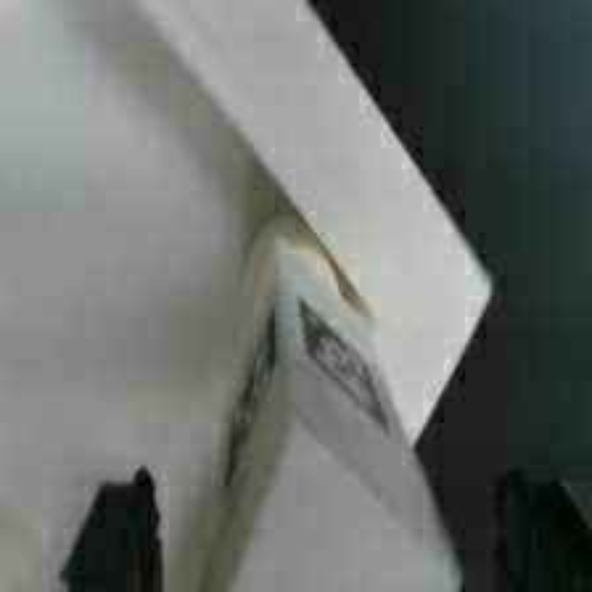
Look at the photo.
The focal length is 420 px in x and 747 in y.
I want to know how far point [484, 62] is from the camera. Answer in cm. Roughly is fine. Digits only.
15
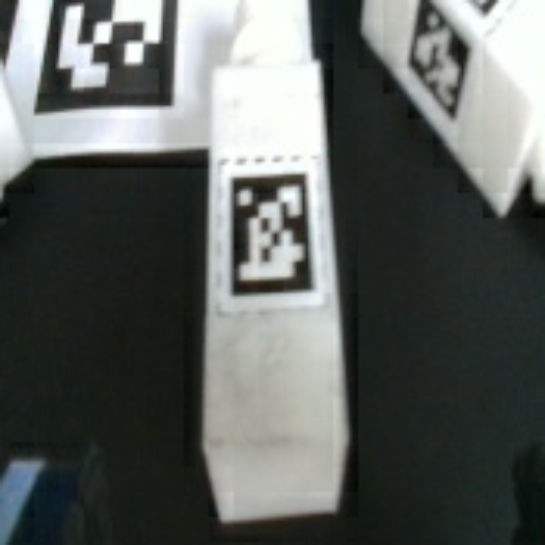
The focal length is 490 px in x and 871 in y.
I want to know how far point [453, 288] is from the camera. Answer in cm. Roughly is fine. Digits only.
15
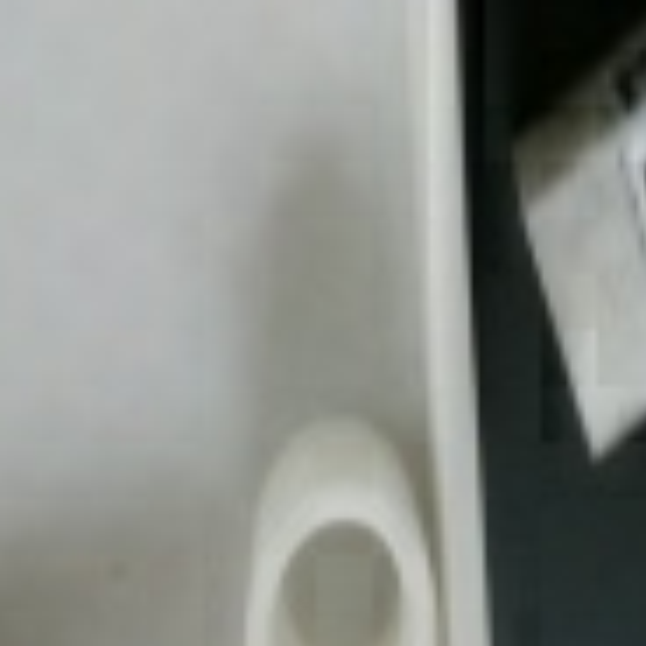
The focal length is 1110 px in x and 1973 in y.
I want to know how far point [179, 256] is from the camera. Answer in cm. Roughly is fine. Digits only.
21
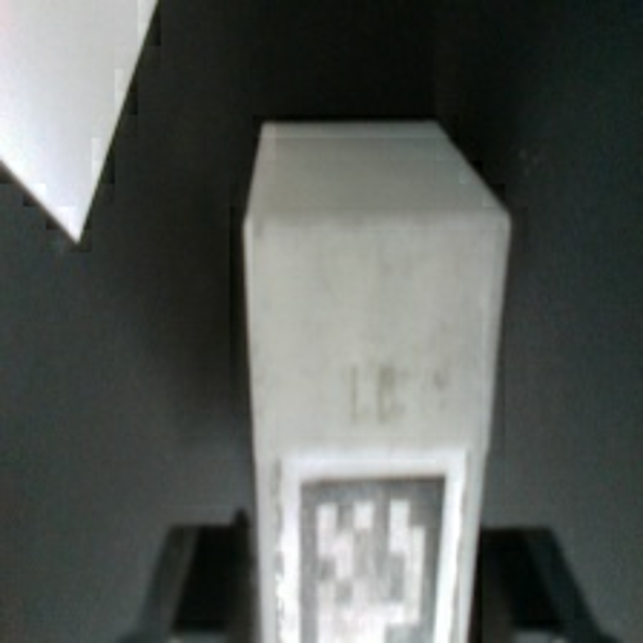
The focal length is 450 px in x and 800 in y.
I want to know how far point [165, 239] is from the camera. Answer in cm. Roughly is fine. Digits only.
8
